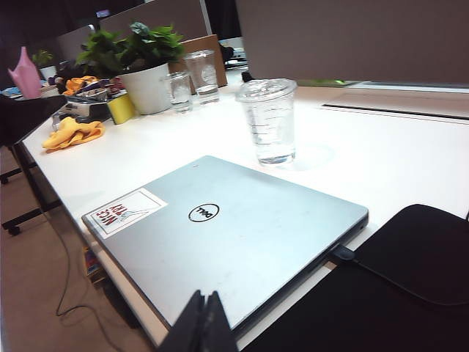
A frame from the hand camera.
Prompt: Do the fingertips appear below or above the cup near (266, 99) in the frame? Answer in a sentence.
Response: The fingertips appear below the cup near (266, 99) in the frame.

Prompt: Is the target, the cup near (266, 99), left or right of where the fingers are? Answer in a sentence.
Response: For alignment with the cup near (266, 99), the direction of travel is right.

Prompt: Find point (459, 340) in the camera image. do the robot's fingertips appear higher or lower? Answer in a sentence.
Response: The robot's fingertips are higher in the camera image.

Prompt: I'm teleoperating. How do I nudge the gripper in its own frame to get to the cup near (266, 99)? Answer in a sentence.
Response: Move the gripper 0.040 m to the right, 0.074 m down and 0.398 m forward.

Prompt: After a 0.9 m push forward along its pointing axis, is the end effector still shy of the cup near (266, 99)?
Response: No.

